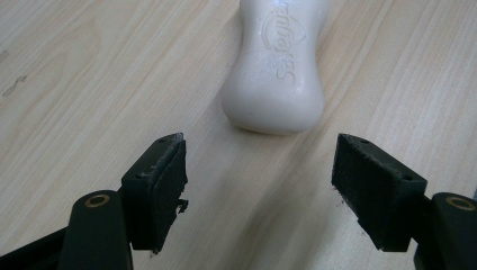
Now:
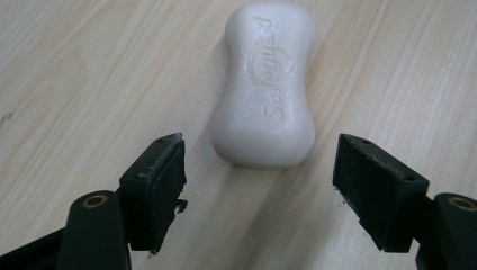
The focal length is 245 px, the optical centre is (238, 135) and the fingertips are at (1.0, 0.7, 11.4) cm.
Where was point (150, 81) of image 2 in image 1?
[163, 51]
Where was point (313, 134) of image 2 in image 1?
[322, 101]
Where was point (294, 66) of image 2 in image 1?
[306, 35]
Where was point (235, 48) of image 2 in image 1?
[250, 17]
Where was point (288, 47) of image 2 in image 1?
[301, 17]
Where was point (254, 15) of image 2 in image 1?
out of view
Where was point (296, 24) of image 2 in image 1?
out of view
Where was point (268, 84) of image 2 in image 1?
[281, 50]
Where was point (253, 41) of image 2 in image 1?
[268, 9]
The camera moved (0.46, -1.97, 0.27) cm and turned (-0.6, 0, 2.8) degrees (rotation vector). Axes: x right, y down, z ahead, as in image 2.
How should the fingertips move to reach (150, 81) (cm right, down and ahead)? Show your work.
In image 1: (163, 51)
Lens distortion: small
With the camera's turn undone = (163, 51) rotated by (0.6, 0, -2.8) degrees = (159, 52)
Shift in y = 52 - 81 = -29 px
Pixels from centre = 52 - 135 = -83 px
Depth = (focal length · move down - pixels from centre · move ahead) / shift = (245 · (-1.97) - (-83) · 0.27) / (-29) = (-482.65 - (-22.41)) / (-29) = -460.24 / (-29) = 15.9 cm
Right of the camera = (x - centre x) · depth / focal length = (150 - 238) · 15.9 / 245 = -5.7 cm
Down from the camera = (y - centre y) · depth / focal length = (81 - 135) · 15.9 / 245 = -3.5 cm
Offset = (right, down, depth) - fingertips = (-5.7, -3.5, 15.9) - (1.0, 0.7, 11.4) = (-6.7, -4.2, 4.5) cm
Between the fingers? no
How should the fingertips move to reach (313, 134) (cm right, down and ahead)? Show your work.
In image 1: (322, 101)
Lens distortion: small
With the camera's turn undone = (322, 101) rotated by (0.6, 0, -2.8) degrees = (320, 94)
Shift in y = 94 - 134 = -40 px
Pixels from centre = 94 - 135 = -41 px
Depth = (focal length · move down - pixels from centre · move ahead) / shift = (245 · (-1.97) - (-41) · 0.27) / (-40) = (-482.65 - (-11.07)) / (-40) = -471.58 / (-40) = 11.8 cm
Right of the camera = (x - centre x) · depth / focal length = (313 - 238) · 11.8 / 245 = 3.6 cm
Down from the camera = (y - centre y) · depth / focal length = (134 - 135) · 11.8 / 245 = 0.0 cm
Offset = (right, down, depth) - fingertips = (3.6, 0.0, 11.8) - (1.0, 0.7, 11.4) = (2.6, -0.7, 0.4) cm
Between the fingers? maybe
